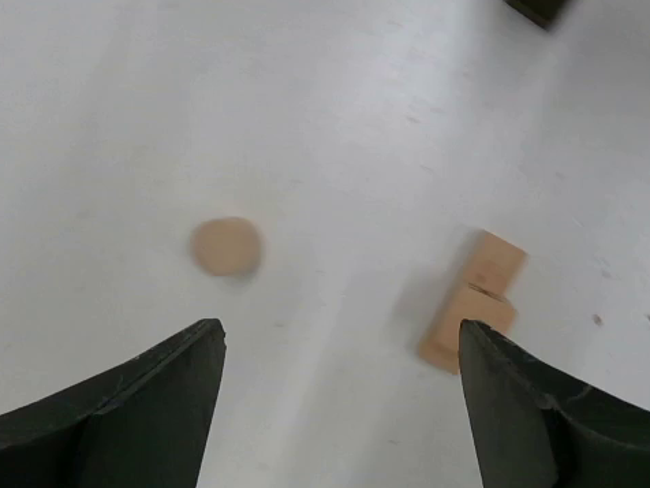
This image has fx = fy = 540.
From the camera's viewpoint, the farther of the spot at (107,205) and the spot at (585,211) is the spot at (107,205).
From the camera's viewpoint, the farther of the spot at (2,140) and the spot at (460,92) is the spot at (2,140).
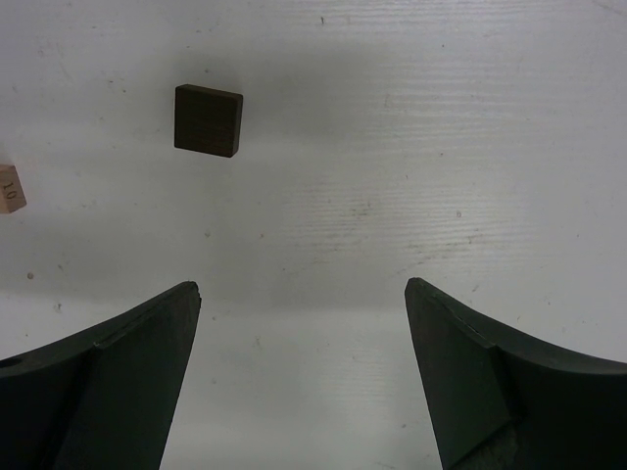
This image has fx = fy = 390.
From the camera's viewpoint, the farther of the spot at (151,402) and the spot at (560,104) is the spot at (560,104).
From the camera's viewpoint, the farther of the spot at (220,399) and the spot at (207,270) is the spot at (220,399).
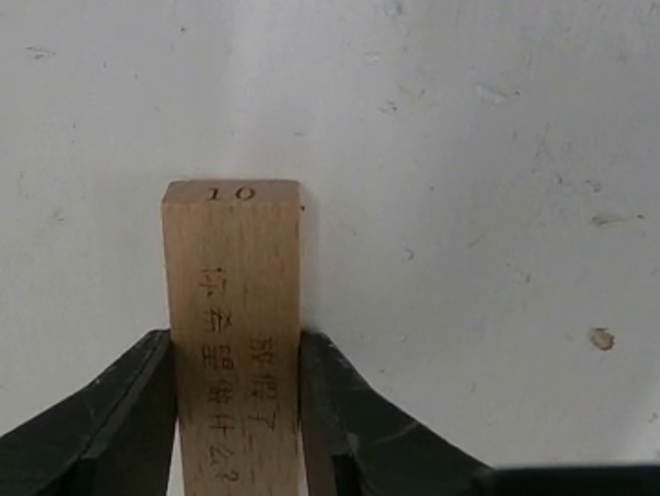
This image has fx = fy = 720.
From the camera's viewpoint, the farther of the spot at (516,409) and the spot at (593,30) is the spot at (516,409).
From the camera's viewpoint, the farther of the spot at (502,323) and the spot at (152,447) is the spot at (502,323).
